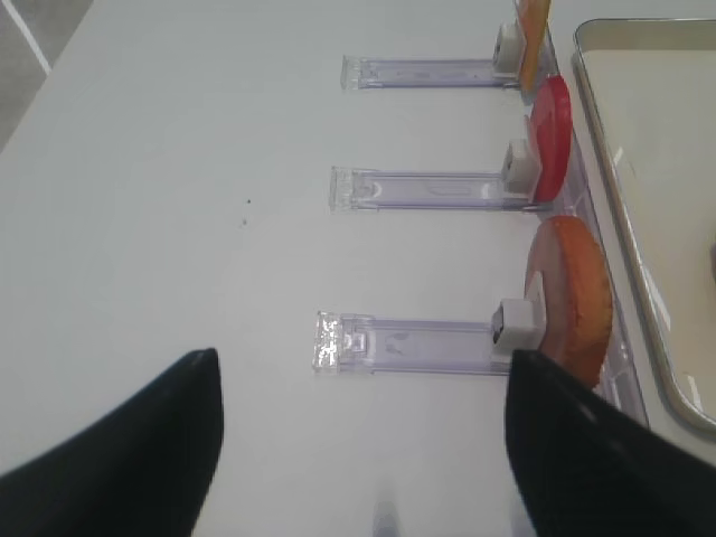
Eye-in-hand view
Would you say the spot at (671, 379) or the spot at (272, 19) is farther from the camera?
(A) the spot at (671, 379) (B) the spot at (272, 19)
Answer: B
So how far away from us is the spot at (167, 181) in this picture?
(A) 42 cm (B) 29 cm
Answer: A
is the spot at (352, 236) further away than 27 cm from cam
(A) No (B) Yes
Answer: B
